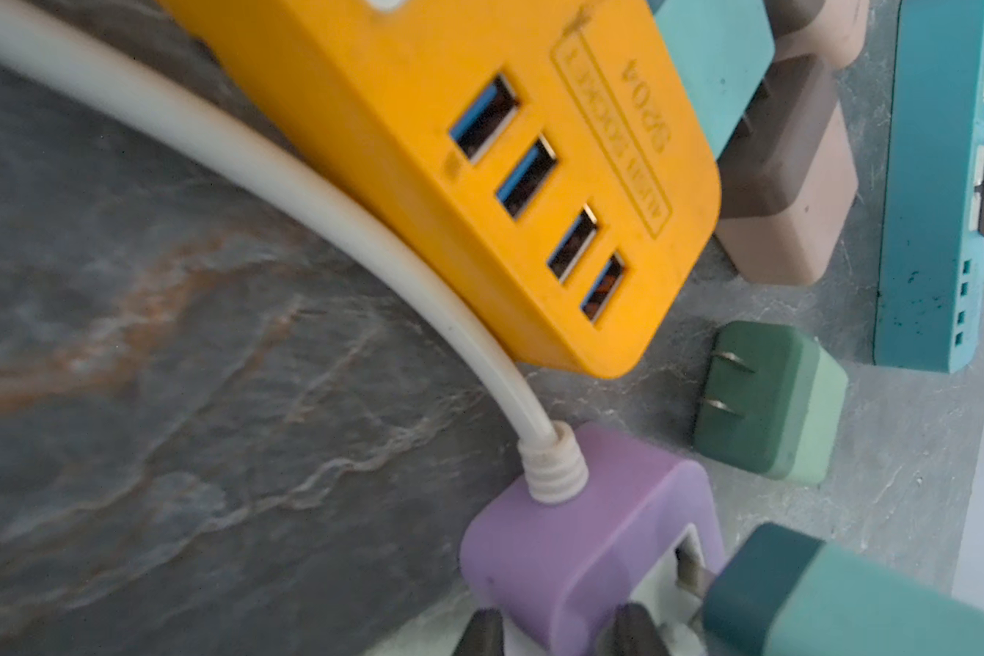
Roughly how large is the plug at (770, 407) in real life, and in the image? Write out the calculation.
True span: about 4.0 cm
Endpoints: (755, 472), (790, 326)
Apparent span = sqrt((790 - 755)^2 + (472 - 326)^2) = 150 px
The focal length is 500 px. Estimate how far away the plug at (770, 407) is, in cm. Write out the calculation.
Depth = focal length * true span / apparent span = 500 * 4.0 / 150 = 13.3 cm
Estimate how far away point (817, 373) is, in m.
0.147
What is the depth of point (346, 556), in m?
0.092
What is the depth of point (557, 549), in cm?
9.4
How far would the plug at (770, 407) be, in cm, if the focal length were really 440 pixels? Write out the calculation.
Depth = focal length * true span / apparent span = 440 * 4.0 / 150 = 11.7 cm
